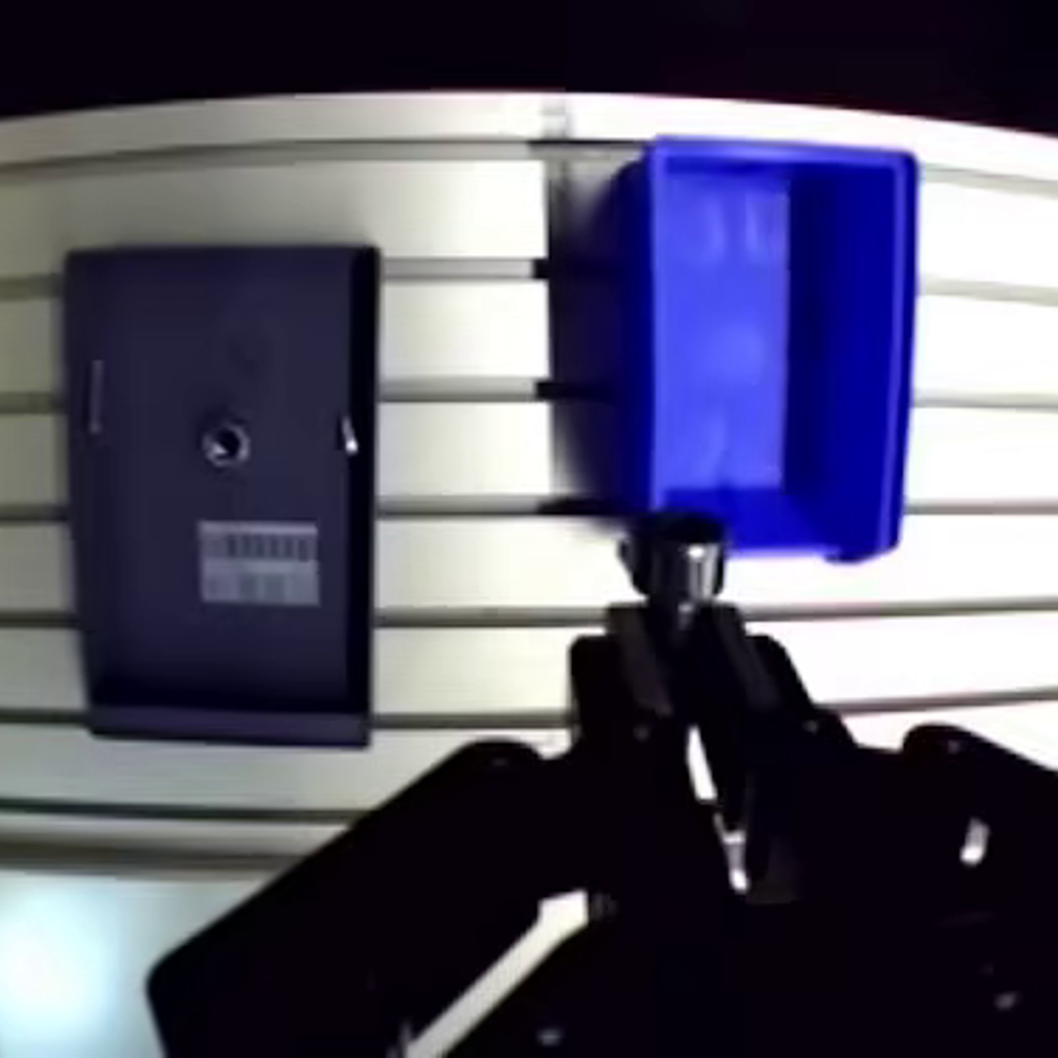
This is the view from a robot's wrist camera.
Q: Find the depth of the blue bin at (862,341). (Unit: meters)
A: Approximately 0.402 m
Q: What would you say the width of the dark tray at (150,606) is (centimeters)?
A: Approximately 12.8 cm
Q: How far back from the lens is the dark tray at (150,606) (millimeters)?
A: Approximately 456 mm
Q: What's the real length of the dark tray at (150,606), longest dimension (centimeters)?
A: Approximately 20.8 cm
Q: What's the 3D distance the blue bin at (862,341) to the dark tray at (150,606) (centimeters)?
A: Approximately 31.7 cm
